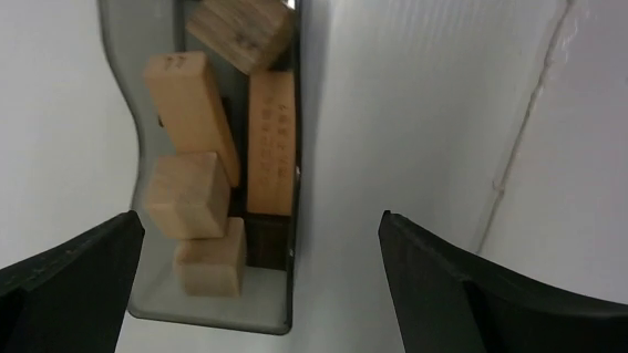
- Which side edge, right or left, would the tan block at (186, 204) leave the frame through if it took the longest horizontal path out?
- right
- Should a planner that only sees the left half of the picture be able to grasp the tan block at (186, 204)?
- yes
